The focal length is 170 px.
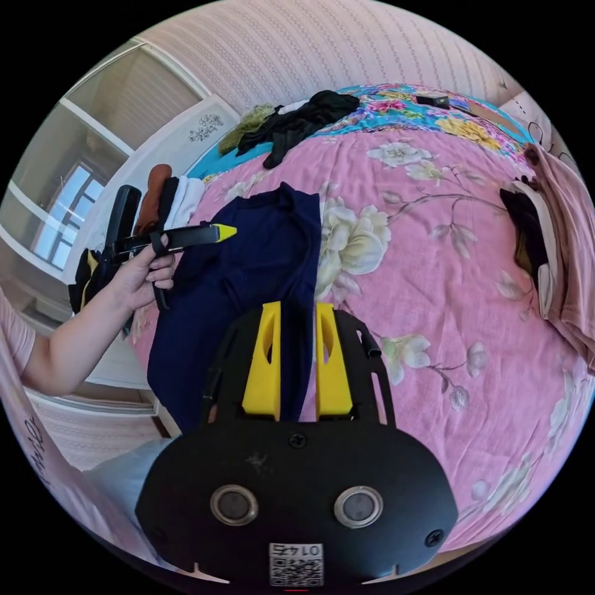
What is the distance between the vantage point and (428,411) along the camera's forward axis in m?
0.110

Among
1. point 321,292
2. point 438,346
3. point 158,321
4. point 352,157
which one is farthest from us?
point 158,321

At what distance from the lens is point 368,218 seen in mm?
199

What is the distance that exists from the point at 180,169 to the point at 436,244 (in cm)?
135.7

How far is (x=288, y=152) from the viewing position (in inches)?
13.57

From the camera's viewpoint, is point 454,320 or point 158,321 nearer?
point 454,320

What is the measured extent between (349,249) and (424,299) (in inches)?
4.04

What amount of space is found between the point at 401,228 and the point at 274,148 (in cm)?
41.1

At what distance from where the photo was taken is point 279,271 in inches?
8.90

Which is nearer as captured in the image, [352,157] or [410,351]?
[410,351]

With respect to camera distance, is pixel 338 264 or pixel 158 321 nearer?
pixel 338 264

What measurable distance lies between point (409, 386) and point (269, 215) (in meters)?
0.310

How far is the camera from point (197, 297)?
275mm

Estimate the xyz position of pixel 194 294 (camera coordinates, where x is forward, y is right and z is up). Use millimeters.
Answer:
(279, -187, 18)

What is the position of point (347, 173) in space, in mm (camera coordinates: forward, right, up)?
(236, 81, 218)

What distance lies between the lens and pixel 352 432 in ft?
0.149

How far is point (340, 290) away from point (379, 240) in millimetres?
78

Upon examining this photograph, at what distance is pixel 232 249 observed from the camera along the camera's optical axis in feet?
0.926

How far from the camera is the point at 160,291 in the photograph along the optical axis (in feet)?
0.712

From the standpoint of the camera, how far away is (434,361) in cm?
12.3

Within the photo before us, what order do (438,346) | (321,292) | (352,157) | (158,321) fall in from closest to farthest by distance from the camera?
(438,346)
(321,292)
(352,157)
(158,321)

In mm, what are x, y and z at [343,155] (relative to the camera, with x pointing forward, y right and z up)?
(256, 85, 286)

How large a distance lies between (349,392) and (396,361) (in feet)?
0.330
